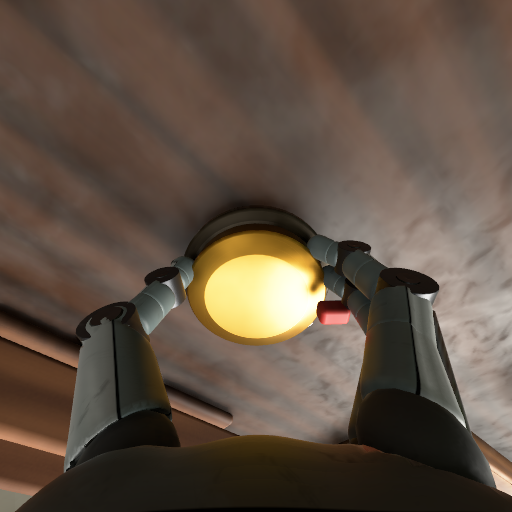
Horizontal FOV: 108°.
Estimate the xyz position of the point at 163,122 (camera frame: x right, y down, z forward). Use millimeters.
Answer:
(-57, -82, 113)

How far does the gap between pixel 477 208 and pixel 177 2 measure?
0.741 feet

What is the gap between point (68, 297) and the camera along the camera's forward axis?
0.17 meters

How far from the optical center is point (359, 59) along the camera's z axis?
0.10 metres

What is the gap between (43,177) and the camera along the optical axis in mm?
127

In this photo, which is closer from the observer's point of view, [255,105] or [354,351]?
[255,105]

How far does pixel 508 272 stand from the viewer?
0.521ft

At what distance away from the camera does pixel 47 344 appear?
176mm

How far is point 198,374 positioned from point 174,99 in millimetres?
257

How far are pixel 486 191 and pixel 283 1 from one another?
0.571 ft

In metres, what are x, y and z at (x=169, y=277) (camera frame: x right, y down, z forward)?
(-0.047, 0.012, 0.101)

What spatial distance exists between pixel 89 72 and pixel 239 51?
0.09 metres

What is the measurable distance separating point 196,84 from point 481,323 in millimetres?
316

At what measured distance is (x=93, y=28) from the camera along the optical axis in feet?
0.32

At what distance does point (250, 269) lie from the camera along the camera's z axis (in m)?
0.12

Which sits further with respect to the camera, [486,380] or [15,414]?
[486,380]

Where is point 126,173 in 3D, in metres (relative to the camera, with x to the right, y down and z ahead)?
(-0.088, -0.056, 0.126)

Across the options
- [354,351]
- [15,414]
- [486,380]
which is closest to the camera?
[15,414]

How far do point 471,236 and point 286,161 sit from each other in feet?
0.52

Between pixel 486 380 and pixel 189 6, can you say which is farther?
pixel 486 380

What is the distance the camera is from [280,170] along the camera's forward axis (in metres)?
0.12

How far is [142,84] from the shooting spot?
0.11m

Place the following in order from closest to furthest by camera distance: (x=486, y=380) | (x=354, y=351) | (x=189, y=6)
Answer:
(x=189, y=6)
(x=354, y=351)
(x=486, y=380)
